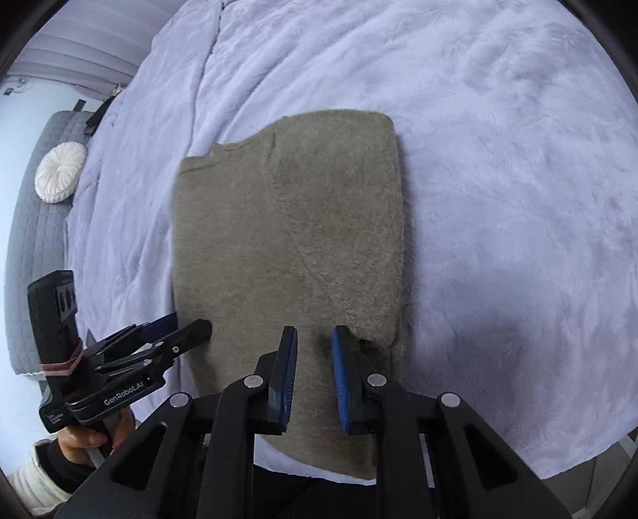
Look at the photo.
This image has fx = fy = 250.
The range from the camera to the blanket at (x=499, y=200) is 0.127 metres.
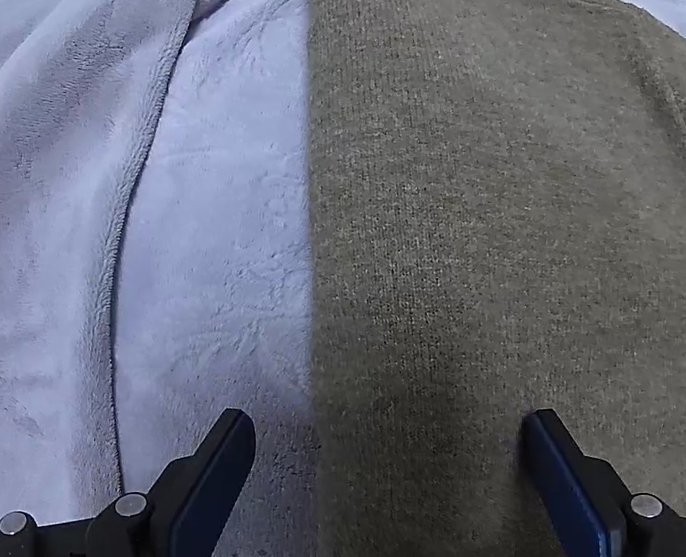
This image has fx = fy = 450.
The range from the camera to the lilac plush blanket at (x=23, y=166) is 0.148 metres.
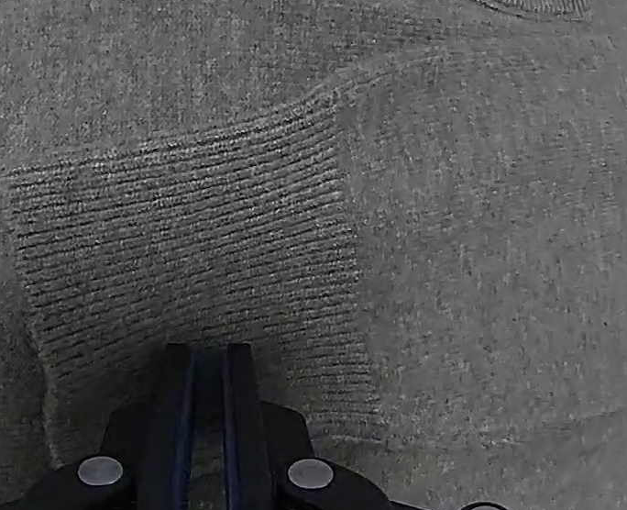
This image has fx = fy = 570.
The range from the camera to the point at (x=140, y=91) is 0.119 metres.
